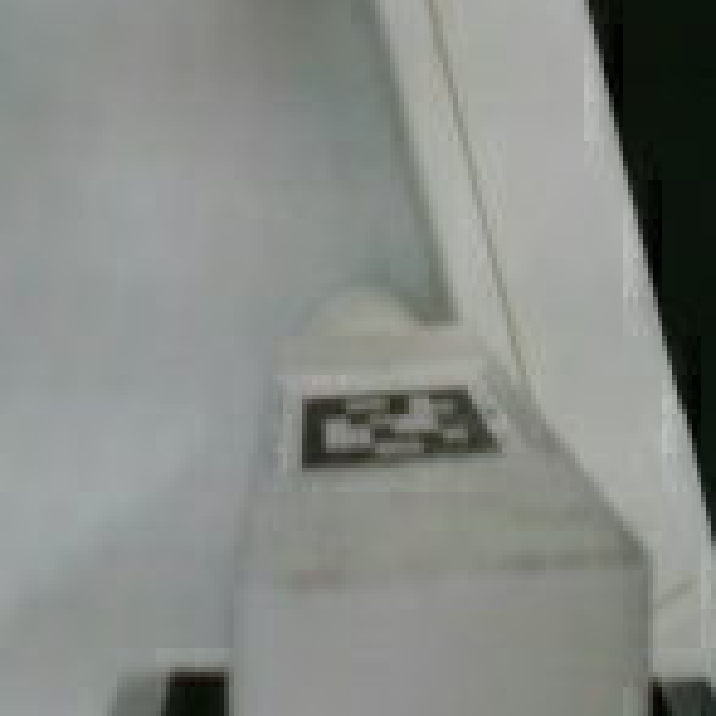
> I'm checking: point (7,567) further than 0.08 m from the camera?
yes
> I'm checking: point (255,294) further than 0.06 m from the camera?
yes
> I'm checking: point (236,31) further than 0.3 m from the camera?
no
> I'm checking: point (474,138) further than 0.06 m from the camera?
yes
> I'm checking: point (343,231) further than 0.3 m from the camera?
no
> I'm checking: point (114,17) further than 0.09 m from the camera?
yes
